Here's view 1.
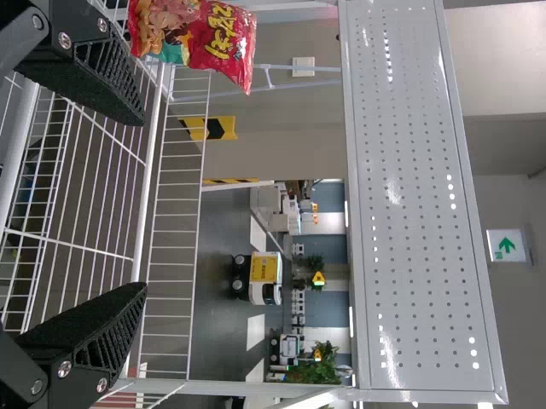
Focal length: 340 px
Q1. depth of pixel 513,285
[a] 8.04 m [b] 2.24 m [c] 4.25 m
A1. [b]

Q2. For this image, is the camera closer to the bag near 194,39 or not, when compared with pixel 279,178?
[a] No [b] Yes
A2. [b]

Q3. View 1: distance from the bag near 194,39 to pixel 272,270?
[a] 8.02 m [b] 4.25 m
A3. [b]

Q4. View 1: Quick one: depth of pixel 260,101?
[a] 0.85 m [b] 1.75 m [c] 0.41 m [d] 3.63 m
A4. [b]

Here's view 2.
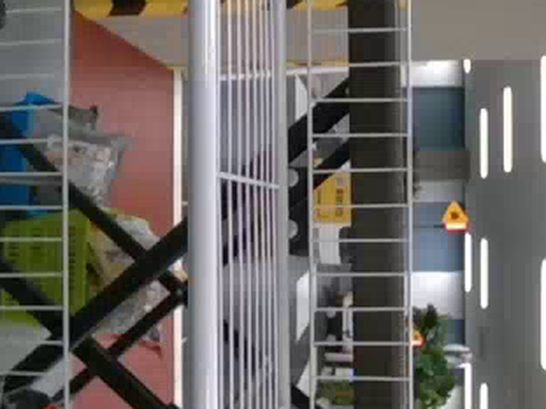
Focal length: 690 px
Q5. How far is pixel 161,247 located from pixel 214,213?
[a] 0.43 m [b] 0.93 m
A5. [a]

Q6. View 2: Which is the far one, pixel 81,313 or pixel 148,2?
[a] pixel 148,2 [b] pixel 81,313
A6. [a]

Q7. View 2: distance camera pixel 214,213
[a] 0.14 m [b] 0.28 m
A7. [b]

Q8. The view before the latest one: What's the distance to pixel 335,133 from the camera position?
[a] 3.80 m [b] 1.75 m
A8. [b]

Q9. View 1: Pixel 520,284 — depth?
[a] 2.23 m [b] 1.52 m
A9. [a]

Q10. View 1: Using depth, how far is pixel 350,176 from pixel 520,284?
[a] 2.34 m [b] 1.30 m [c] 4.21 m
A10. [a]

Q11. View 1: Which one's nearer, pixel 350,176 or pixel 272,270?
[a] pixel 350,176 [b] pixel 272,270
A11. [a]

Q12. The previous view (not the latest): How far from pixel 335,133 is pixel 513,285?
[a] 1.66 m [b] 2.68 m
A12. [a]

